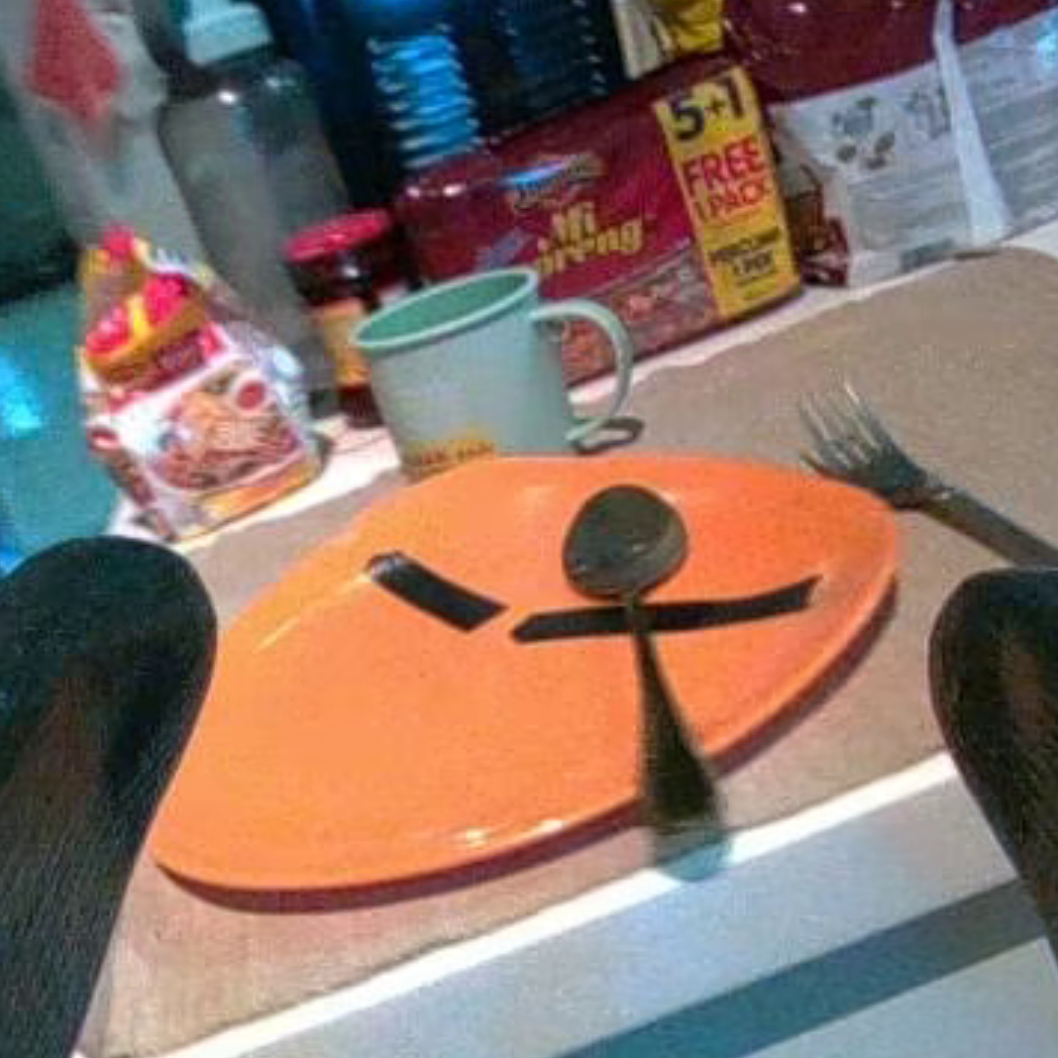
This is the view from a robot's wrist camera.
| the green mug @ [474, 370] width (real) (metres) | 0.112 |
| the fork @ [899, 474] → the spoon @ [643, 637] length (metres) | 0.116 |
| the green mug @ [474, 370] camera distance (metres) | 0.477 |
| the orange plate @ [527, 670] ↔ the green mug @ [474, 370] distance (metres) | 0.146 |
